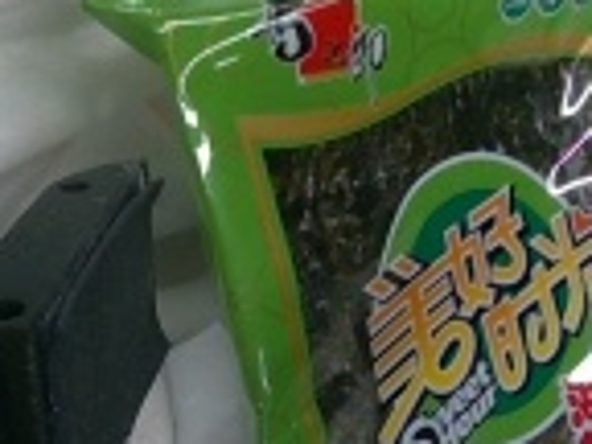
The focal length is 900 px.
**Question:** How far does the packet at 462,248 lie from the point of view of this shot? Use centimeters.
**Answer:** Around 14.6 cm

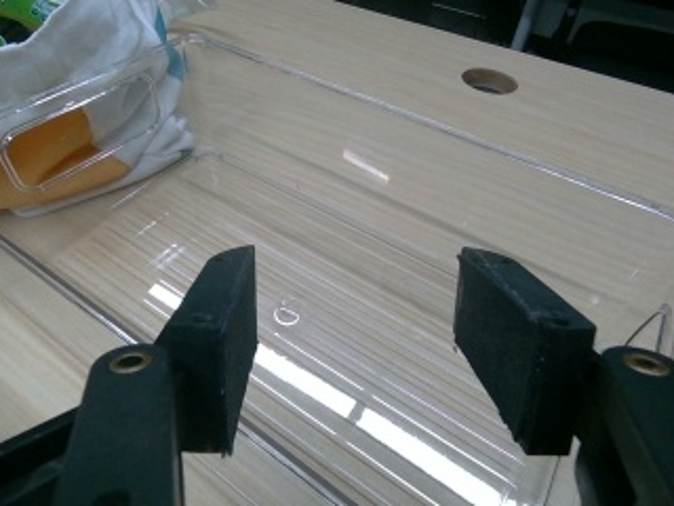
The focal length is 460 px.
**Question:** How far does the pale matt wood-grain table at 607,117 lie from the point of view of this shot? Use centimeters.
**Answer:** Around 38.6 cm

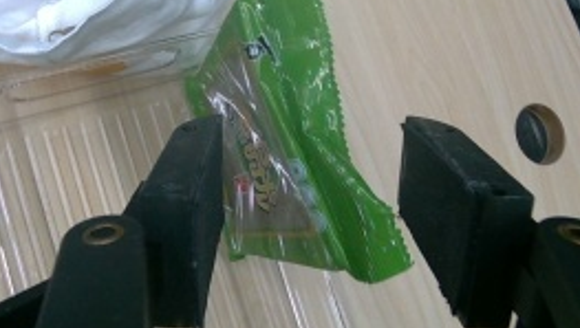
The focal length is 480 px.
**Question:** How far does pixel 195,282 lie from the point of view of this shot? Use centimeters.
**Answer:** Around 7.1 cm

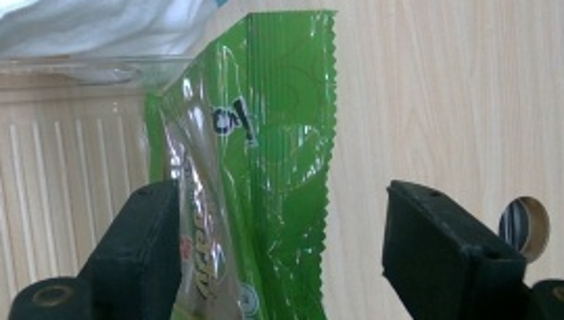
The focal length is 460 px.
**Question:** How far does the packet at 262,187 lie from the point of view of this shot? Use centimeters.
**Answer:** Around 11.6 cm

